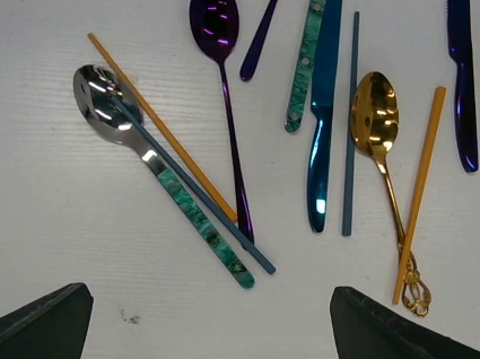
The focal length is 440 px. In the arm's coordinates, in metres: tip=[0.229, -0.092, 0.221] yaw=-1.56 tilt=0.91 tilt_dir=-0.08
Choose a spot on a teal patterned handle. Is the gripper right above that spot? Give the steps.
Teal patterned handle: at (183, 200)
Spot straight below the gripper: (189, 270)
Error right in the picture ≈ -0.005 m
Error up in the picture ≈ 0.055 m
Picture right, in the arm's axes = (cos(yaw), sin(yaw)) = (cos(-1.56), sin(-1.56)) = (0.011, -1.000)
Picture up, in the arm's axes = (-sin(yaw), cos(yaw)) = (1.000, 0.011)
Move = error right · picture right + error up · picture up = -0.005 · (0.011, -1.000) + 0.055 · (1.000, 0.011) = (0.055, 0.006) m
Goal = tip + move = (0.229, -0.092) + (0.055, 0.006) = (0.284, -0.086) m
Length of the move = √(0.055² + 0.006²) = 0.055 m
Lined up (within 0.02 m)? 0.055 ≥ 0.02, so no
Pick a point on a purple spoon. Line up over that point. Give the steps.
Purple spoon: at (214, 8)
Spot straight below the gripper: (189, 270)
Error right in the picture ≈ 0.016 m
Error up in the picture ≈ 0.199 m
Picture right, in the arm's axes = (cos(yaw), sin(yaw)) = (cos(-1.56), sin(-1.56)) = (0.011, -1.000)
Picture up, in the arm's axes = (-sin(yaw), cos(yaw)) = (1.000, 0.011)
Move = error right · picture right + error up · picture up = 0.016 · (0.011, -1.000) + 0.199 · (1.000, 0.011) = (0.199, -0.014) m
Goal = tip + move = (0.229, -0.092) + (0.199, -0.014) = (0.428, -0.106) m
Length of the move = √(0.199² + (-0.014)²) = 0.199 m
Lined up already (within 0.02 m)? 0.199 ≥ 0.02, so no
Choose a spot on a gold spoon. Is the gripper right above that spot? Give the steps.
Gold spoon: at (374, 110)
Spot straight below the gripper: (189, 270)
Error right in the picture ≈ 0.140 m
Error up in the picture ≈ 0.125 m
Picture right, in the arm's axes = (cos(yaw), sin(yaw)) = (cos(-1.56), sin(-1.56)) = (0.011, -1.000)
Picture up, in the arm's axes = (-sin(yaw), cos(yaw)) = (1.000, 0.011)
Move = error right · picture right + error up · picture up = 0.140 · (0.011, -1.000) + 0.125 · (1.000, 0.011) = (0.127, -0.139) m
Goal = tip + move = (0.229, -0.092) + (0.127, -0.139) = (0.356, -0.231) m
Length of the move = √(0.127² + (-0.139)²) = 0.188 m
Lined up (within 0.02 m)? 0.188 ≥ 0.02, so no
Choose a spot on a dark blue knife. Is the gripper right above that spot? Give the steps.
Dark blue knife: at (460, 2)
Spot straight below the gripper: (189, 270)
Error right in the picture ≈ 0.225 m
Error up in the picture ≈ 0.227 m
Picture right, in the arm's axes = (cos(yaw), sin(yaw)) = (cos(-1.56), sin(-1.56)) = (0.011, -1.000)
Picture up, in the arm's axes = (-sin(yaw), cos(yaw)) = (1.000, 0.011)
Move = error right · picture right + error up · picture up = 0.225 · (0.011, -1.000) + 0.227 · (1.000, 0.011) = (0.229, -0.223) m
Goal = tip + move = (0.229, -0.092) + (0.229, -0.223) = (0.458, -0.315) m
Length of the move = √(0.229² + (-0.223)²) = 0.320 m
Lined up (within 0.02 m)? 0.320 ≥ 0.02, so no
